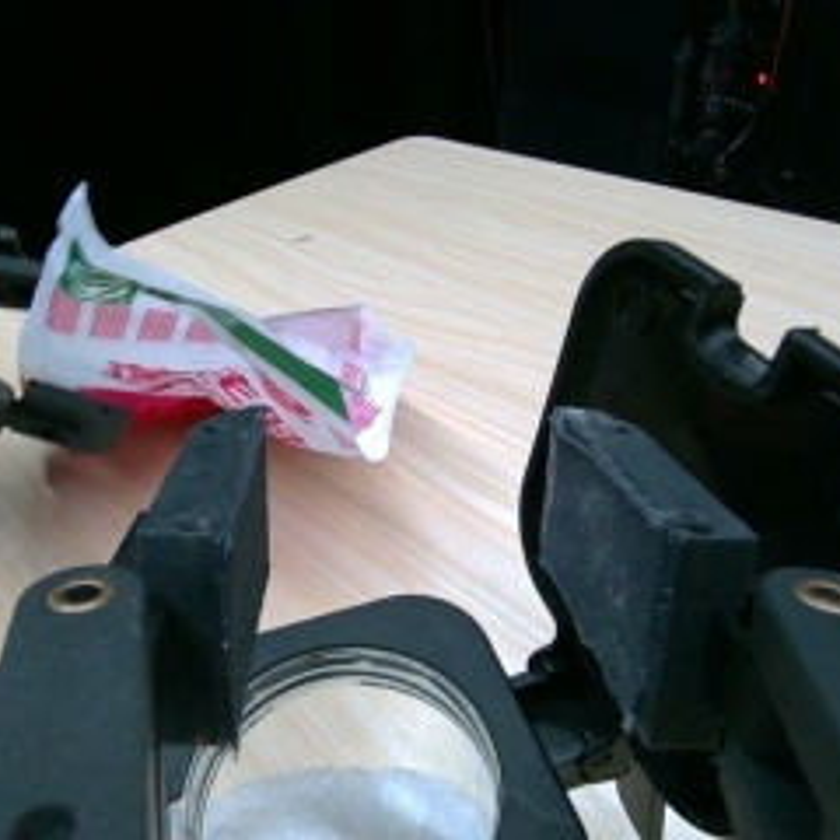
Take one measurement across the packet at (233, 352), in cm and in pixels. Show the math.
Physical size ≈ 14.5 cm
Edge pixels: (40, 277), (393, 414)
Size in the image = √((393 - 40)² + (414 - 277)²) = 379 px
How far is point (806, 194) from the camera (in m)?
1.696
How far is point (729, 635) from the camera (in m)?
0.069
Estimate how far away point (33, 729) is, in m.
0.053
